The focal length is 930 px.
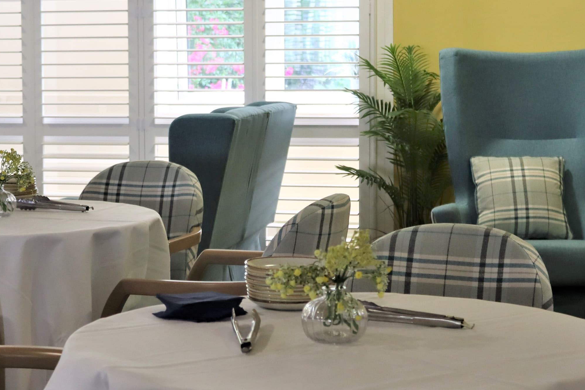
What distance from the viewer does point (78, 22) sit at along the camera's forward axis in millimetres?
6000

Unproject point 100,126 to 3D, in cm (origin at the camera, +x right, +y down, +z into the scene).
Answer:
(-126, -45, 605)

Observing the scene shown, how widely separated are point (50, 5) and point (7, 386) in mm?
3624

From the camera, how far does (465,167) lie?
4970 mm

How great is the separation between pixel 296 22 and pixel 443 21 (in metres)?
0.91

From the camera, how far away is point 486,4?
5.78 metres

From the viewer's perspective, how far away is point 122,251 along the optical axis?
3.02m

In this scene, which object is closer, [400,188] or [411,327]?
[411,327]

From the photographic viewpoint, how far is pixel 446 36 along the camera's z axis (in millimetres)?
5932

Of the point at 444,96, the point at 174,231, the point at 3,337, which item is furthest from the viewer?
the point at 444,96

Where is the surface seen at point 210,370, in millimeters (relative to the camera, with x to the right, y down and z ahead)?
(-133, 283, 1508)

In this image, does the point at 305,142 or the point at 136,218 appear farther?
the point at 305,142

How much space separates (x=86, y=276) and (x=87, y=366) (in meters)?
1.37

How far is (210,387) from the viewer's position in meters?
1.43

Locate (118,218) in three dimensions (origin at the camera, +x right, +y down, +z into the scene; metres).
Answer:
(-0.60, 0.08, 3.17)

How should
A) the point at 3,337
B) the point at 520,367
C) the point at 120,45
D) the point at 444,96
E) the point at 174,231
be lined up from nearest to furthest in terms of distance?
the point at 520,367 → the point at 3,337 → the point at 174,231 → the point at 444,96 → the point at 120,45

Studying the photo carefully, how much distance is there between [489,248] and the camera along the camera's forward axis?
92.4 inches

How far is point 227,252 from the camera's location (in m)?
3.27

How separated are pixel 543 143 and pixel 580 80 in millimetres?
367

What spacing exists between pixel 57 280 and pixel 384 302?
1.22 metres

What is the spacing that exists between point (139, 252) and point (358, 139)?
3021 mm

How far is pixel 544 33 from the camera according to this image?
5350 millimetres

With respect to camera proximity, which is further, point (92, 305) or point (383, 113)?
point (383, 113)
